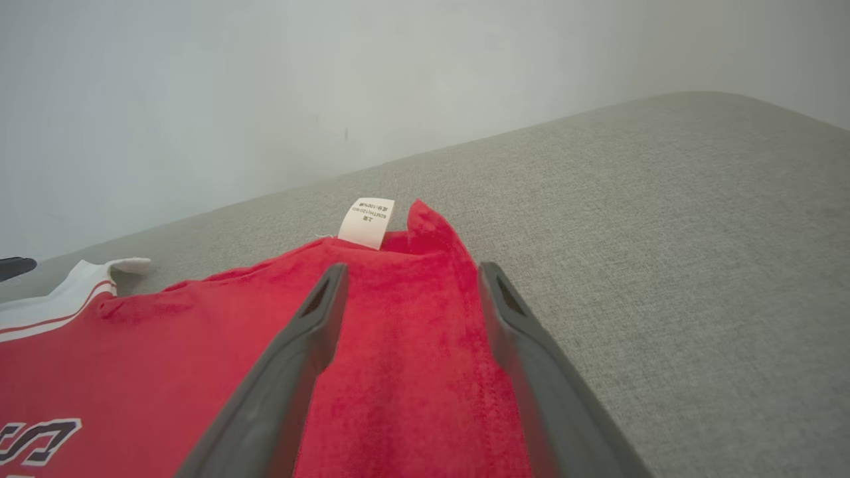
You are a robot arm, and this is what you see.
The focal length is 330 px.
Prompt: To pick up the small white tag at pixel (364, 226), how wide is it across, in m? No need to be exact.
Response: 0.03 m

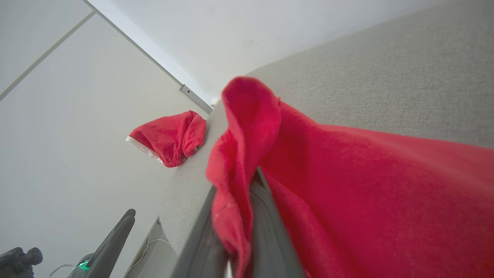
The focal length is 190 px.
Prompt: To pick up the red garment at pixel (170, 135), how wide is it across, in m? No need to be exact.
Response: 0.15 m

